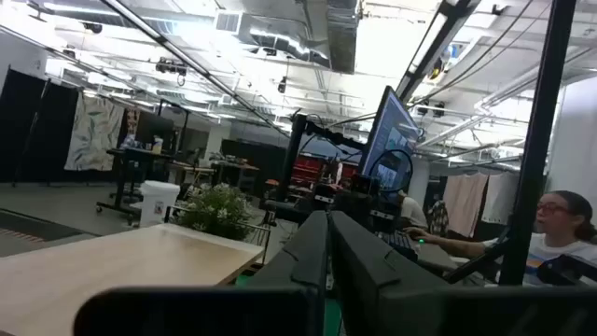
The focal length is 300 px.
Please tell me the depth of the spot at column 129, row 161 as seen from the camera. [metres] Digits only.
3.9
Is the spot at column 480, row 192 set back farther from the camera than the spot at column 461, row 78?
Yes
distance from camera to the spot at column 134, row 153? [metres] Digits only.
3.9
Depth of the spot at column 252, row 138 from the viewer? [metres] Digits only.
5.2
